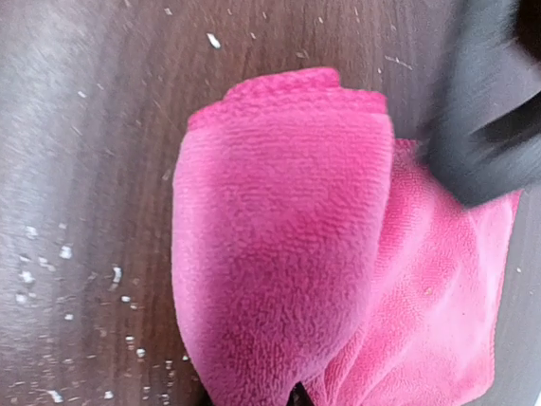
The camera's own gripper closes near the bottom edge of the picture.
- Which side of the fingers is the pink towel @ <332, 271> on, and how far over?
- 0.7 in right
